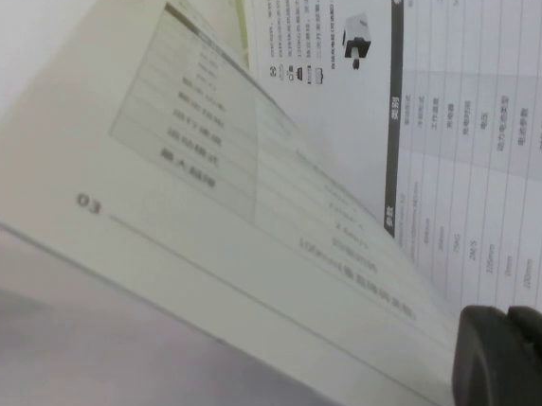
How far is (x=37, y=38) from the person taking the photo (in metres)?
0.312

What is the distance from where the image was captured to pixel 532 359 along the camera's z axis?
0.081 m

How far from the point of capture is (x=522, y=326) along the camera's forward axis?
9.7 cm

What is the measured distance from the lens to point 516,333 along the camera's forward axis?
0.093 m

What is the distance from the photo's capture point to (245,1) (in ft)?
1.246

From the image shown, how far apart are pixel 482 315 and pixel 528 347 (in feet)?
0.054

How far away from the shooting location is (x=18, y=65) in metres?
0.308

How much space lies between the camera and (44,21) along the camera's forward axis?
0.317 m

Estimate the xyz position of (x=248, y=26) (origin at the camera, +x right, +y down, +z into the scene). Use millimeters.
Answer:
(-15, -118, 384)

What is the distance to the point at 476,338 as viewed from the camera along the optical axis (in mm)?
92

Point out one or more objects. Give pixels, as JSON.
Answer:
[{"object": "inner table page", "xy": [486, 114]}]

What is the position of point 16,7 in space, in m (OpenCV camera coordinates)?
(-0.134, -0.104, 0.306)

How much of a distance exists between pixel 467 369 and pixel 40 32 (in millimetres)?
292
